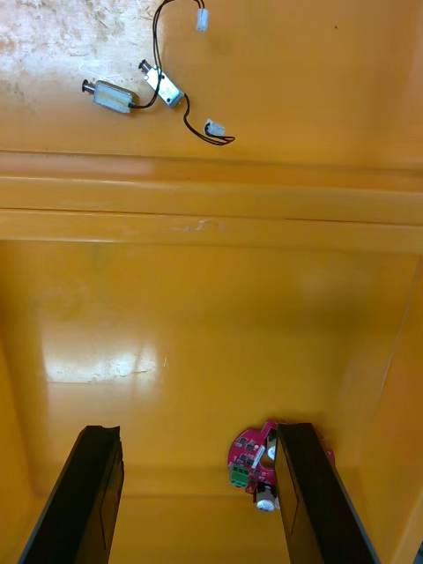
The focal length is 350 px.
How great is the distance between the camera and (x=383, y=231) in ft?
0.533

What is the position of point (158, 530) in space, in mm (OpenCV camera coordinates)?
(-40, 229, 305)

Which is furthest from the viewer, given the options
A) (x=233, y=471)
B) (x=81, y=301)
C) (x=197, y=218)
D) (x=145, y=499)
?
(x=145, y=499)

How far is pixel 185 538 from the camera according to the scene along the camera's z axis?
30.0 centimetres

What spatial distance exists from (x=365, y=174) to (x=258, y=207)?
9.1 centimetres

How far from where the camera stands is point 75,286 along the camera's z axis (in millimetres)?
243

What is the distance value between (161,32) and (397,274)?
21.4 centimetres

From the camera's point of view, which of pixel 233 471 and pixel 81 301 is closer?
pixel 81 301

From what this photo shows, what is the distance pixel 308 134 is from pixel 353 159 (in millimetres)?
33

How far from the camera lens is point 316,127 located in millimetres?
205

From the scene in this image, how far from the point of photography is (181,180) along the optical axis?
158 mm

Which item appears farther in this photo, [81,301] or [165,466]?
[165,466]

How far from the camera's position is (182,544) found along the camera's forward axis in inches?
11.70

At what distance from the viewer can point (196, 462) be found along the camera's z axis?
0.311m

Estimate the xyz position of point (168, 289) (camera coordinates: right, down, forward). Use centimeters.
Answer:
(-2.4, 1.1, 24.5)

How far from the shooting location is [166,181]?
0.155 meters

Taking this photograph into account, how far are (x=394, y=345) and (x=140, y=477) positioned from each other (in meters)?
0.250
